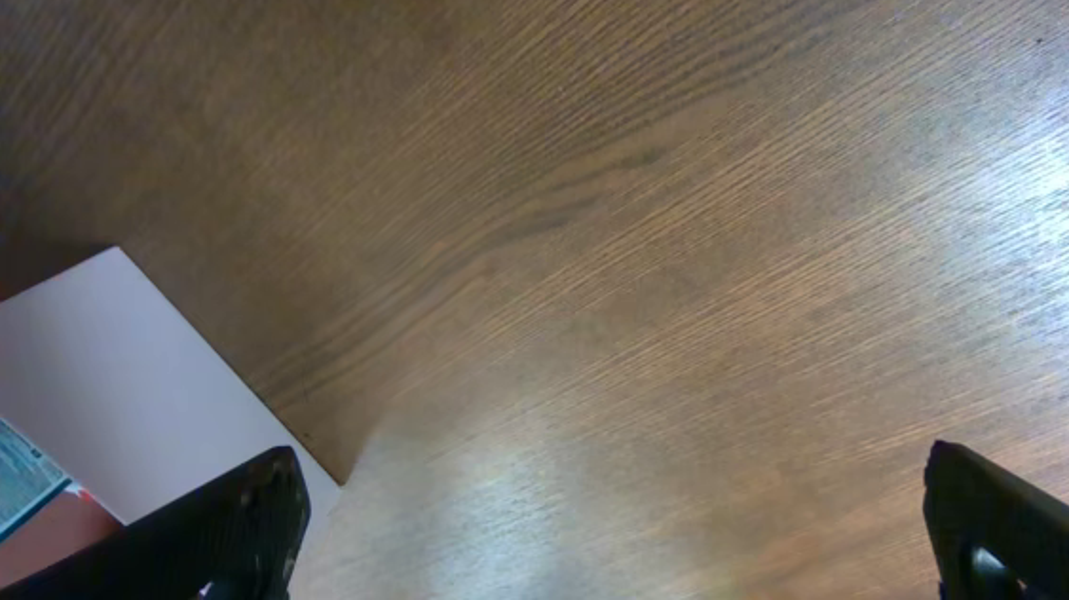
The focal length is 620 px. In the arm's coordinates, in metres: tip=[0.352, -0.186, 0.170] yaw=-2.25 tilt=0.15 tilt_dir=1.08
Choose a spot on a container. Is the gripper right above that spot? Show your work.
Container: pixel (112, 382)
Spot straight below the gripper: (665, 151)
Offset right in the picture ~ -0.256 m
Offset up in the picture ~ -0.111 m
Picture right, in the arm's axes = (cos(yaw), sin(yaw)) = (cos(-2.25), sin(-2.25)) = (-0.628, -0.778)
Picture up, in the arm's axes = (-sin(yaw), cos(yaw)) = (0.778, -0.628)
Move = offset right * picture right + offset up * picture up = -0.256 * (-0.628, -0.778) + (-0.111) * (0.778, -0.628) = (0.074, 0.269) m
Target = tip + move = (0.352, -0.186) + (0.074, 0.269) = (0.426, 0.083) m
Length of the move = sqrt(0.074**2 + 0.269**2) = 0.279 m
Lined up (within 0.02 m)? 0.279 >= 0.02, so no
